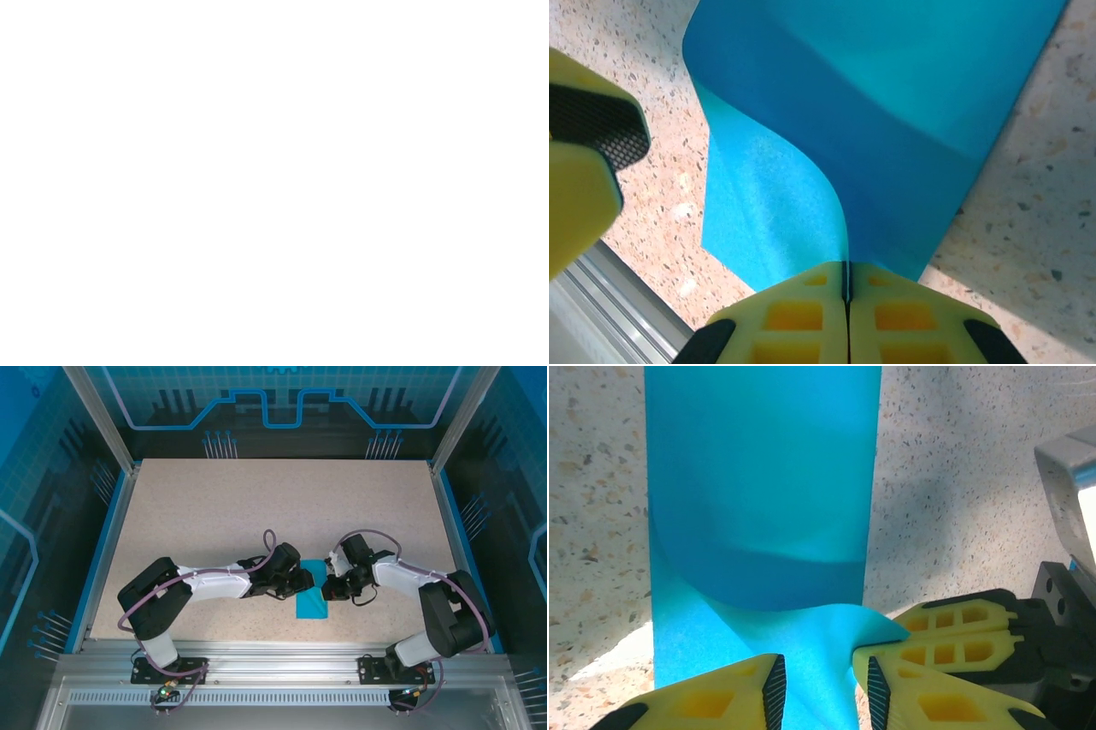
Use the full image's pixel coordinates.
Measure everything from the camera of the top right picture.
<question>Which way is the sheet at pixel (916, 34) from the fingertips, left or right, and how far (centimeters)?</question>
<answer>right by 1.6 centimeters</answer>
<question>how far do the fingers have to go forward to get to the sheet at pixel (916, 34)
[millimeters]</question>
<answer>roughly 19 millimeters</answer>
